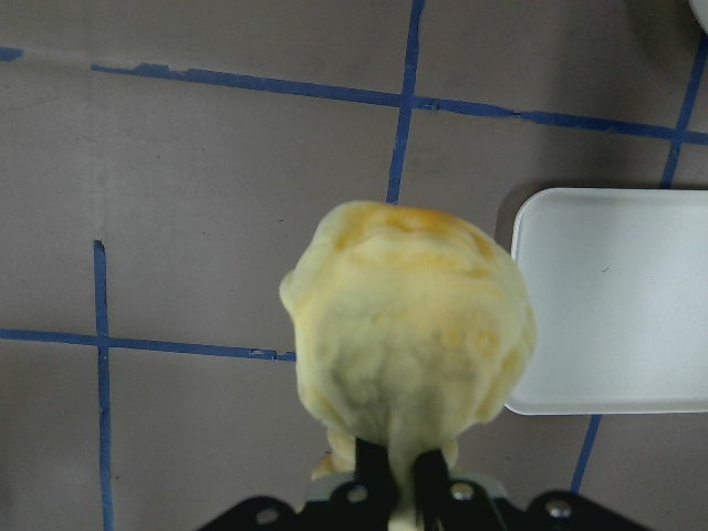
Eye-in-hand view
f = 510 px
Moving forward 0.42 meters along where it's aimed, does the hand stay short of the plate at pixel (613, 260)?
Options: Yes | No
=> No
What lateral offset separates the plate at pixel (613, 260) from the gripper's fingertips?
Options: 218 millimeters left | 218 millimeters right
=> 218 millimeters right
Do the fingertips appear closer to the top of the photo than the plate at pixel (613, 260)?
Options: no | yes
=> no
